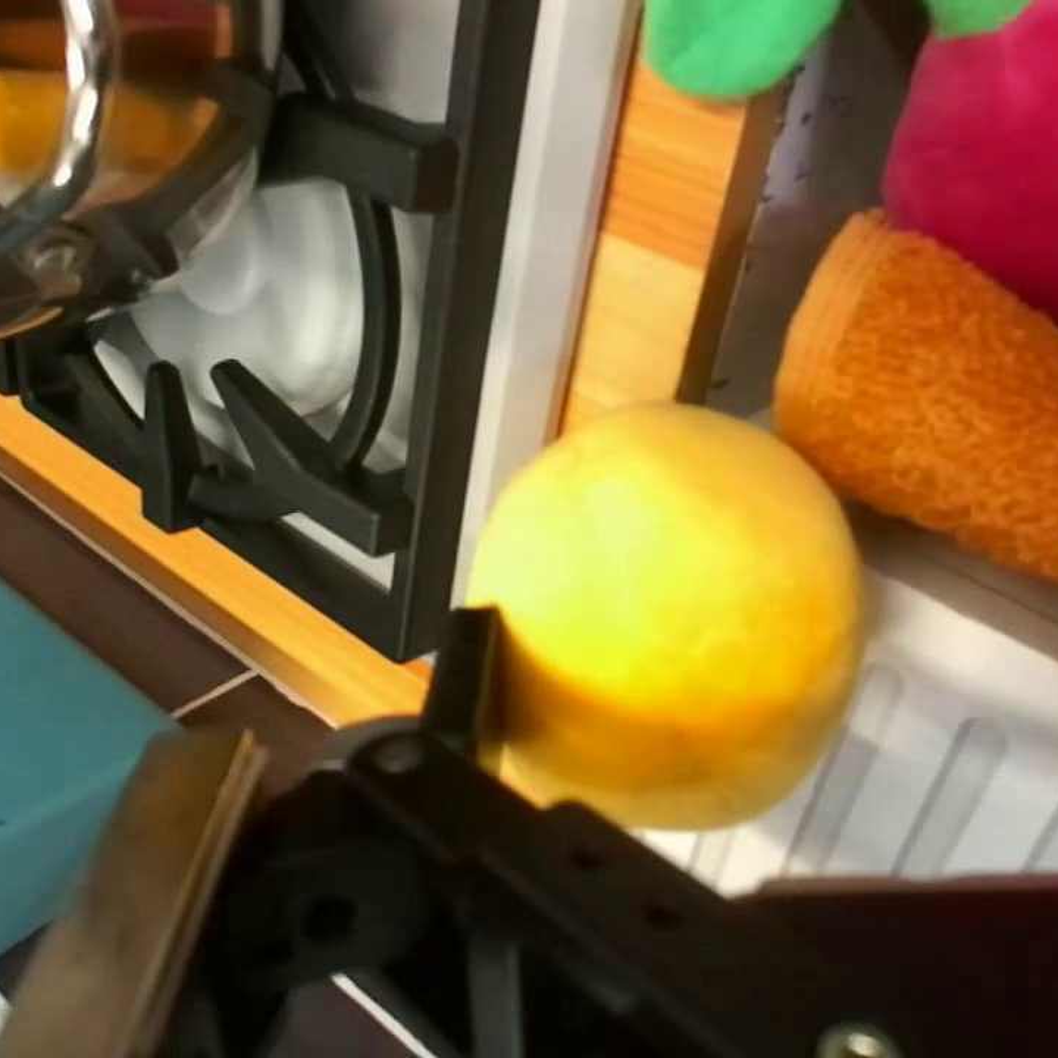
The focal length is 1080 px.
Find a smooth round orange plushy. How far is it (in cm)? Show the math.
Pixel: (673, 616)
Edges: (475, 568), (859, 668)
Span in pixels = sqrt((859 - 475)^2 + (668 - 568)^2) = 397 px
Real span: about 5.6 cm
Depth = focal length * real span / span in pixels = 1080 * 5.6 / 397 = 15.2 cm
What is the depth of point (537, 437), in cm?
19.5
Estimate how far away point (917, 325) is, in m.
0.143
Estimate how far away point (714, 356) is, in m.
0.186
